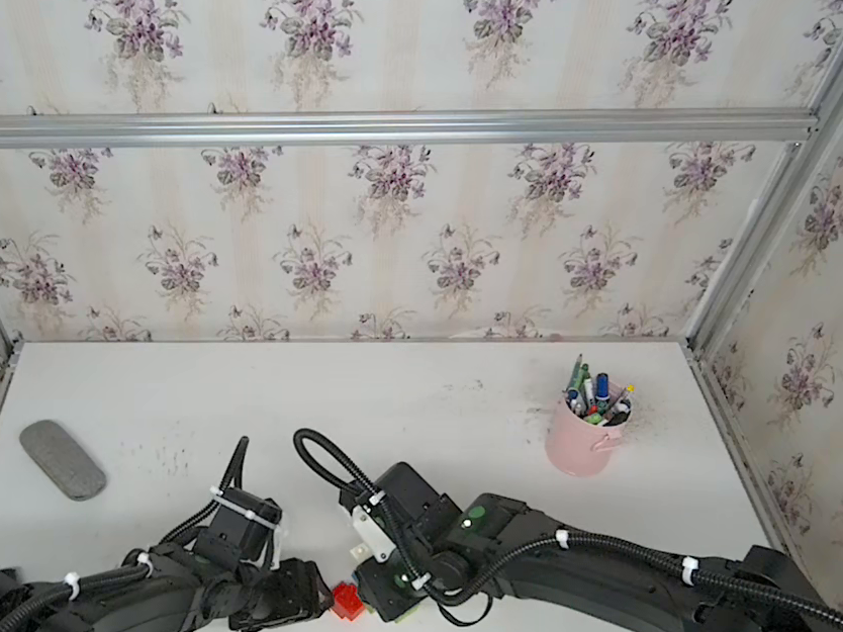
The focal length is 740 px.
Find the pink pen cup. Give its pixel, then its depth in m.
(584, 430), 0.981 m
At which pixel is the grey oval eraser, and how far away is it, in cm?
(44, 440), 104.9 cm
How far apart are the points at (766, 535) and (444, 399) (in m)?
0.480
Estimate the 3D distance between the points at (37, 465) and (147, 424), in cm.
16.4
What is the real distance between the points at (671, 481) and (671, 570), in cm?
61.9
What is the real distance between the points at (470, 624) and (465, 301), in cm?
62.7
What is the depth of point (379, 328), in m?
1.250
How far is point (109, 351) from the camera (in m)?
1.247
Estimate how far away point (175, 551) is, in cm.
70.0
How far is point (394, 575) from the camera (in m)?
0.736
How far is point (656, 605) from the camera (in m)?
0.500
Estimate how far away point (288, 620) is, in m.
0.804
